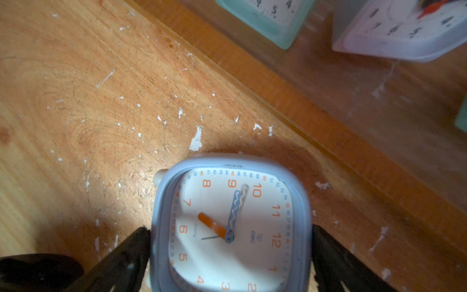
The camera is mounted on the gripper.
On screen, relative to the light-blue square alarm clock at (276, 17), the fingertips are lower.
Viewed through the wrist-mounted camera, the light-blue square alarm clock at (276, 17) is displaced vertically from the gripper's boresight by 10.6cm up.
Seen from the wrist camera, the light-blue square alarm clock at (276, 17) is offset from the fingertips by 2.6cm right.
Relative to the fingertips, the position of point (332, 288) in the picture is lower.
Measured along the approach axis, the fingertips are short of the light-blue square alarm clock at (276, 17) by 5.0cm.
